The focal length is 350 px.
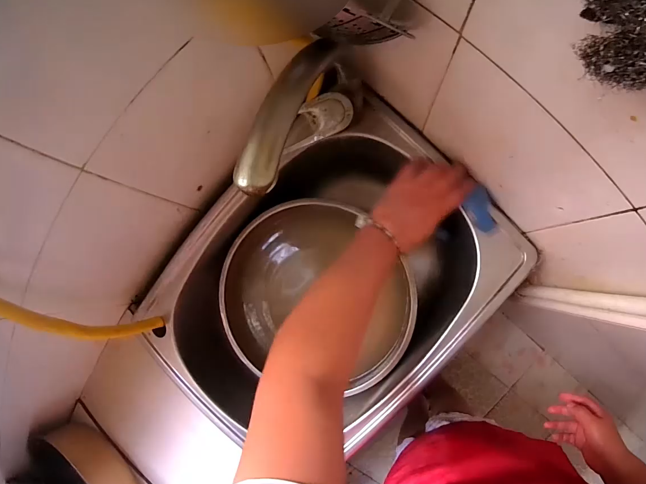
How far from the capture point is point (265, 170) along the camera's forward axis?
0.210 meters

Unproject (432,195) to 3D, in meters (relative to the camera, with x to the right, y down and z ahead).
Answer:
(0.126, -0.054, 0.389)

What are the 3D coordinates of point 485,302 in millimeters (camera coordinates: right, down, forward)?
(211, 82, 419)

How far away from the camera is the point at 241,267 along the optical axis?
1.784ft

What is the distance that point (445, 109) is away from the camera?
0.339 m

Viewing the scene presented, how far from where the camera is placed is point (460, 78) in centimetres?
26.9

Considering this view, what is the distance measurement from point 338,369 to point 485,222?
0.874ft

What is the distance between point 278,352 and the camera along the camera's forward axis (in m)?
0.289

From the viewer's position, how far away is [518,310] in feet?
3.327

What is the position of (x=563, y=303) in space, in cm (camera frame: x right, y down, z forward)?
(33.3, 9.3, 40.0)

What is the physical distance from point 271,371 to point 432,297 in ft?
1.118

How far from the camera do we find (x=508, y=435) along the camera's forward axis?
0.569 meters

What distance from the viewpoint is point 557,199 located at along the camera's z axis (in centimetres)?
29.1

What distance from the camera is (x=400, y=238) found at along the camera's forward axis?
1.320 ft
